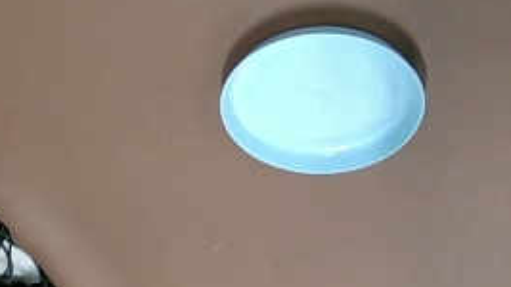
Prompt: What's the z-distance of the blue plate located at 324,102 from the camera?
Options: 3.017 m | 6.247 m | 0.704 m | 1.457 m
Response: 0.704 m

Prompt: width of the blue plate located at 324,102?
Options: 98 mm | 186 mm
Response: 186 mm

